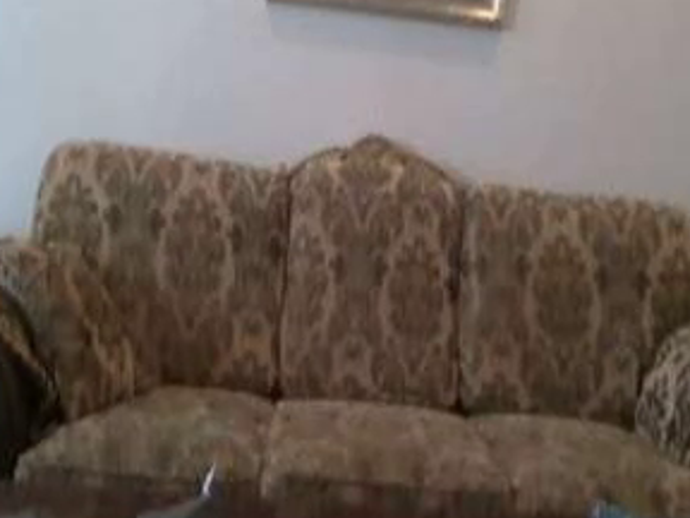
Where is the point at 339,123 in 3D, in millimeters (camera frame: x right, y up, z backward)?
(-19, 352, -2694)

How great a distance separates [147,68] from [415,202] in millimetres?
984

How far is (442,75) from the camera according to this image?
270.1 centimetres

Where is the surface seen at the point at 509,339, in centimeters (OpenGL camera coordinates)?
(50.3, -18.3, -236.9)

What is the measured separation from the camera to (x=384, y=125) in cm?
270.1

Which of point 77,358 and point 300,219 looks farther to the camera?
point 300,219

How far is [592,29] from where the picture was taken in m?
2.708

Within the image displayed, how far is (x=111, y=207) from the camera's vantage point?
7.737ft

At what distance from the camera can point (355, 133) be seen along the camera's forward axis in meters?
2.697

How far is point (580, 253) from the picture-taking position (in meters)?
2.402

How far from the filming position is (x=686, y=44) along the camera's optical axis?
272.4 centimetres

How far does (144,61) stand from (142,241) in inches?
21.92

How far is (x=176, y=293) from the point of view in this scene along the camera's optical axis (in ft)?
7.679

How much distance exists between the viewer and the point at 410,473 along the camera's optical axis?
69.41 inches

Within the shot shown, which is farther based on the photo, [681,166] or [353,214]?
[681,166]

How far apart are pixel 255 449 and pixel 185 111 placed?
1.132 m

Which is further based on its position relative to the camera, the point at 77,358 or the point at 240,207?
the point at 240,207

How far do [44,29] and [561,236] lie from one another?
5.847 ft

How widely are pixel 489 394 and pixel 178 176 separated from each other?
107.5cm

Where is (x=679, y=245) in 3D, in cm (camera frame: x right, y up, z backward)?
(105.2, 3.2, -242.4)

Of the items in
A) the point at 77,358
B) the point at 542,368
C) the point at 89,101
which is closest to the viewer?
the point at 77,358

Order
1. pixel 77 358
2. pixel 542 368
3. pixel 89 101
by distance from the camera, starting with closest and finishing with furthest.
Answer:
pixel 77 358
pixel 542 368
pixel 89 101

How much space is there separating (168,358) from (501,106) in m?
1.299
